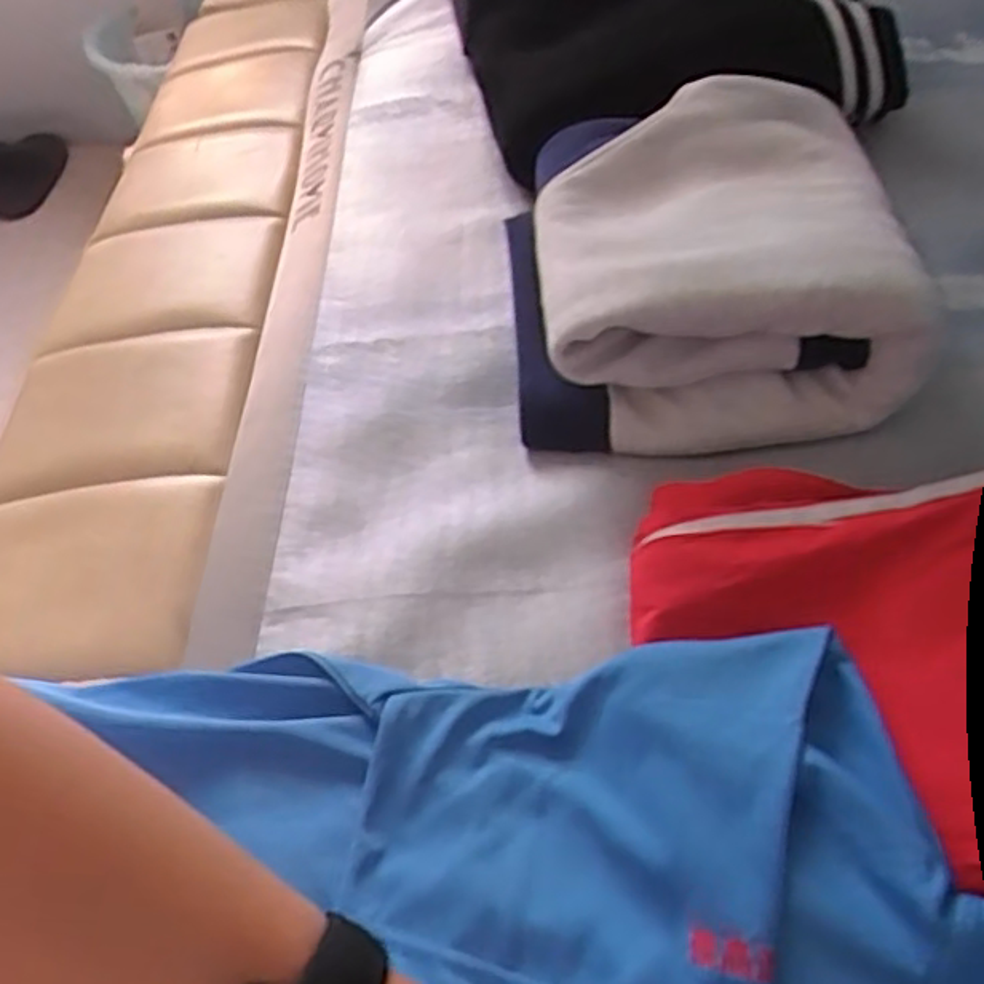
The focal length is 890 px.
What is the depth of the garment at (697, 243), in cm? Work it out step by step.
Opposite edges: (511, 275), (929, 275)
Actual span ~ 27.8 cm
Span in the image = 929 - 511 = 418 px
Distance = focal length * actual span / span in the image = 890 * 27.8 / 418 = 59.2 cm
